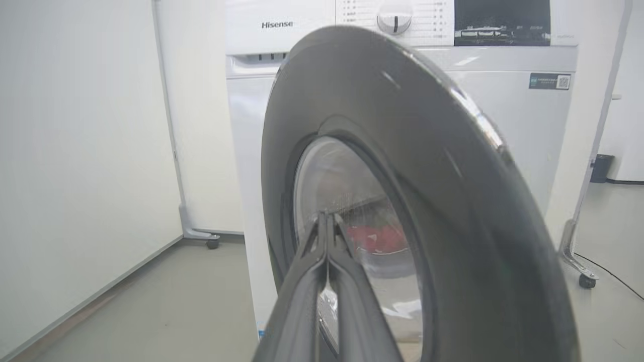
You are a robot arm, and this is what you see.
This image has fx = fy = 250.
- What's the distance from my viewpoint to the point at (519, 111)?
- Approximately 36.1 cm
